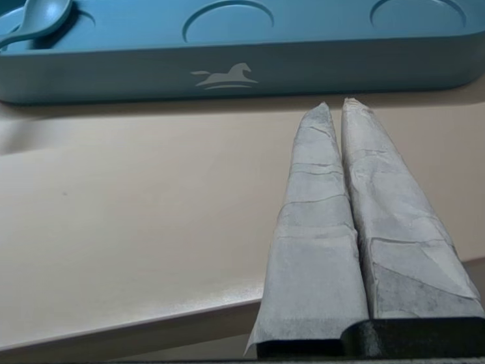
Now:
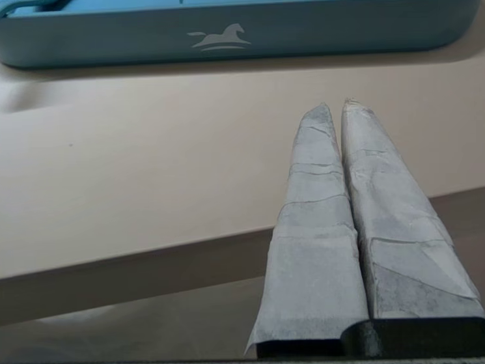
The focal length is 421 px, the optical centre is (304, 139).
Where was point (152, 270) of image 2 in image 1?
[150, 338]
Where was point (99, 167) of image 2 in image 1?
[95, 221]
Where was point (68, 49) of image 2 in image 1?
[63, 86]
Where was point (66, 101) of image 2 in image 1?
[61, 143]
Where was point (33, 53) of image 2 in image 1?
[27, 90]
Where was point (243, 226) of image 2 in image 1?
[250, 295]
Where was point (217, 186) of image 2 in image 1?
[222, 245]
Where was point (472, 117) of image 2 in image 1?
out of view
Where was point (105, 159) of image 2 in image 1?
[101, 211]
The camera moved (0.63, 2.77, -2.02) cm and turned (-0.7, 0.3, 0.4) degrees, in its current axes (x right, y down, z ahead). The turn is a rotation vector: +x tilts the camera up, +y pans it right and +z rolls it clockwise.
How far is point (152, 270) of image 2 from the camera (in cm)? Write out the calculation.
In image 1: (150, 338)
Lens distortion: small
With the camera's turn undone = (150, 338) rotated by (0.7, -0.3, -0.4) degrees = (150, 333)
Disparity in y = 333 - 270 = 63 px
Pixels from centre = 333 - 139 = 194 px
Depth = (focal length * move down - pixels from centre * move ahead) / disparity = (421 * 2.77 - 194 * (-2.02)) / 63 = (1166.17 - (-391.88)) / 63 = 1558.05 / 63 = 24.7 cm
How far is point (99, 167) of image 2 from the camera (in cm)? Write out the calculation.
In image 1: (95, 221)
Lens distortion: small
With the camera's turn undone = (95, 221) rotated by (0.7, -0.3, -0.4) degrees = (93, 217)
Disparity in y = 217 - 167 = 50 px
Pixels from centre = 217 - 139 = 78 px
Depth = (focal length * move down - pixels from centre * move ahead) / disparity = (421 * 2.77 - 78 * (-2.02)) / 50 = (1166.17 - (-157.56)) / 50 = 1323.73 / 50 = 26.5 cm
